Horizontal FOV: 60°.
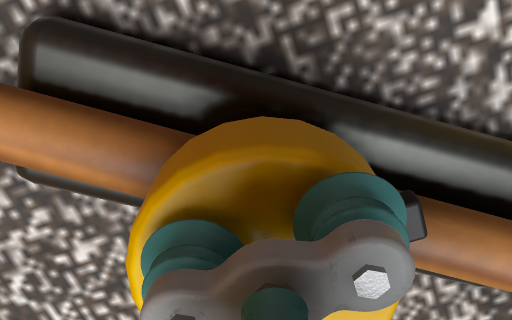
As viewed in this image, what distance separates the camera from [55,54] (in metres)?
0.183

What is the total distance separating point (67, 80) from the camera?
7.38 inches

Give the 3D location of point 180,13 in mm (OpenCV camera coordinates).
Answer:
(-35, -68, 205)

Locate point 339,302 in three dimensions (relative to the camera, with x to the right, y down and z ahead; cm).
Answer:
(2.0, 3.5, 10.9)

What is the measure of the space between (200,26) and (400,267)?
0.149 meters

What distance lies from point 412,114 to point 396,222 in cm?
11.3

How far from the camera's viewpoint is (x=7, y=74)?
217mm

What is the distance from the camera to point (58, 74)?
0.612 feet

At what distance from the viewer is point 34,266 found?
26.2 centimetres

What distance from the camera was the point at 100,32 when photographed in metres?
0.190

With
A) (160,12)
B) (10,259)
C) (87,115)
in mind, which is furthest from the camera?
(10,259)

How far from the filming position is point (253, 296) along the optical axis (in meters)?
0.102

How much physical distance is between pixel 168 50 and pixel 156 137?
0.045 metres

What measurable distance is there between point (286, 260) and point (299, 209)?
2.4cm

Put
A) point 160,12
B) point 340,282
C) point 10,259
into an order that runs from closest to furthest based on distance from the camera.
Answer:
point 340,282, point 160,12, point 10,259

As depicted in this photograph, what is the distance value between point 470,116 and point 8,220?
0.257 metres

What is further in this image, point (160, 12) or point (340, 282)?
point (160, 12)

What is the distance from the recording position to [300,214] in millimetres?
125

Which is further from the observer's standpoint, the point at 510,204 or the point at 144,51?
the point at 510,204

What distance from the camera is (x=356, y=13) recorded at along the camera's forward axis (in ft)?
0.674

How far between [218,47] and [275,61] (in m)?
0.028

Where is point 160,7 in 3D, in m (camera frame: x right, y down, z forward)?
(-0.044, -0.070, 0.204)

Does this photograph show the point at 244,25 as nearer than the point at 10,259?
Yes
